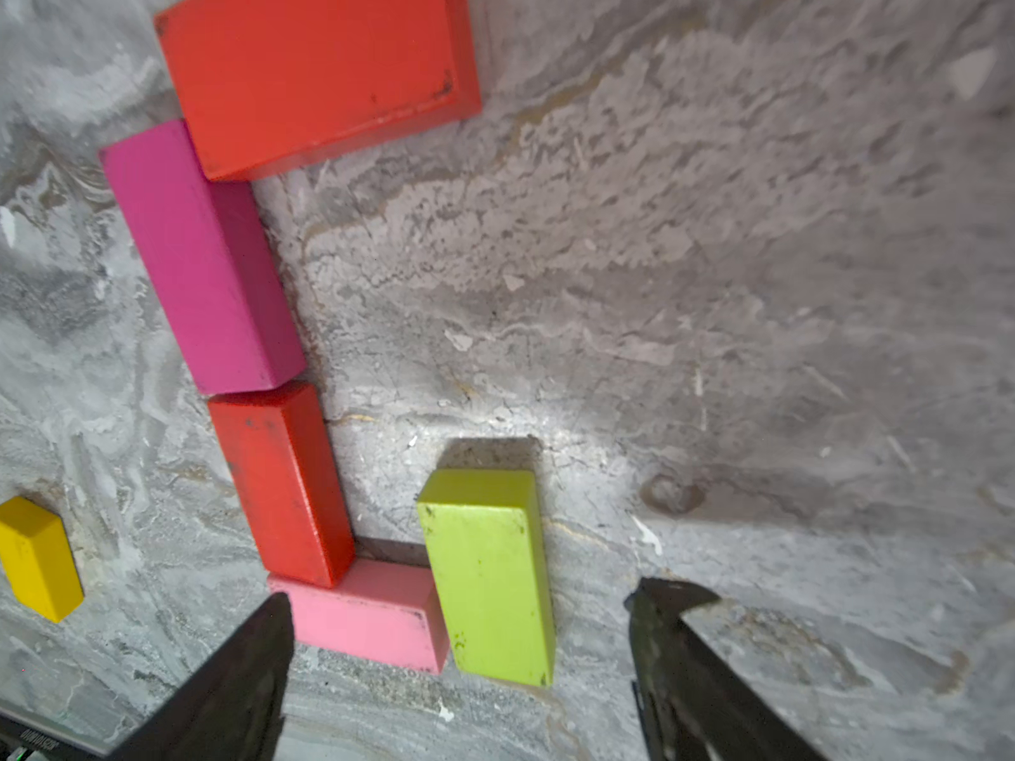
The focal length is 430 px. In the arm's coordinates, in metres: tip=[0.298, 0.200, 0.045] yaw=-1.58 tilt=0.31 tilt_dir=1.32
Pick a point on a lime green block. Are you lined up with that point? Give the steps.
Lime green block: at (486, 574)
Spot straight below the gripper: (487, 559)
Gap right in the picture ~ -0.001 m
Gap up in the picture ~ -0.005 m
Picture right, in the arm's axes = (cos(yaw), sin(yaw)) = (cos(-1.58), sin(-1.58)) = (-0.009, -1.000)
Picture up, in the arm's axes = (-sin(yaw), cos(yaw)) = (1.000, -0.009)
Move = gap right * picture right + gap up * picture up = -0.001 * (-0.009, -1.000) + (-0.005) * (1.000, -0.009) = (-0.005, 0.001) m
New position = tip + move = (0.298, 0.200) + (-0.005, 0.001) = (0.293, 0.201) m
Distance to move = sqrt((-0.005)**2 + 0.001**2) = 0.005 m
Lined up (within 0.02 m)? 0.005 < 0.02, so yes
